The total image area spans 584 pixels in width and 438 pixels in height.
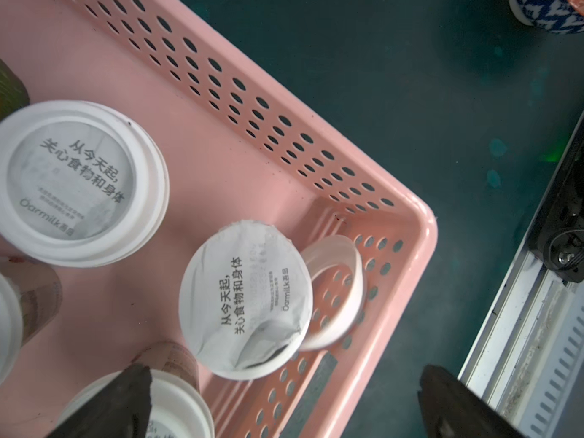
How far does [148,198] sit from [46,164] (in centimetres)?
4.3

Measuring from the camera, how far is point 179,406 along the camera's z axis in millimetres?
125

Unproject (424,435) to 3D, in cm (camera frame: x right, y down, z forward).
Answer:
(11.4, 17.5, 24.4)

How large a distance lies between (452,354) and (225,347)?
0.723 feet

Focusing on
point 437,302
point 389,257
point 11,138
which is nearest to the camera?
point 11,138

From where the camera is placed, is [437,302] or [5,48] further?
[437,302]

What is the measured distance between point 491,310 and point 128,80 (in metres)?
0.34

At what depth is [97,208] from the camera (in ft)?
0.41

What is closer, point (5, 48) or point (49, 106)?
point (49, 106)

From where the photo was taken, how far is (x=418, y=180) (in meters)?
0.25

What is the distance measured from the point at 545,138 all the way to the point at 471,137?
8.8 centimetres

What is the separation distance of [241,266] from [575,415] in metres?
0.38

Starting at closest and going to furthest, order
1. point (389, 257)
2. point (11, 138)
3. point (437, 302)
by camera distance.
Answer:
point (11, 138)
point (389, 257)
point (437, 302)

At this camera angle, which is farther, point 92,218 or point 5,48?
point 5,48

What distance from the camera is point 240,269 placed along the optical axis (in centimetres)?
13.3

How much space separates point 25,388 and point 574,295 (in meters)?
0.46

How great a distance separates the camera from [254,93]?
145 millimetres

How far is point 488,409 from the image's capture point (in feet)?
0.24

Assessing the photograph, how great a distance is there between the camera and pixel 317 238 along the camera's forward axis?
0.22 metres

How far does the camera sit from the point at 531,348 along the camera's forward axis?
27.3 cm

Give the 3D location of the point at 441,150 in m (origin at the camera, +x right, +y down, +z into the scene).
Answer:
(0.132, -0.056, 0.254)

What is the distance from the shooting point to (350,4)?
23.5 cm

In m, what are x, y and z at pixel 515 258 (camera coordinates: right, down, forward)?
(0.211, 0.035, 0.272)
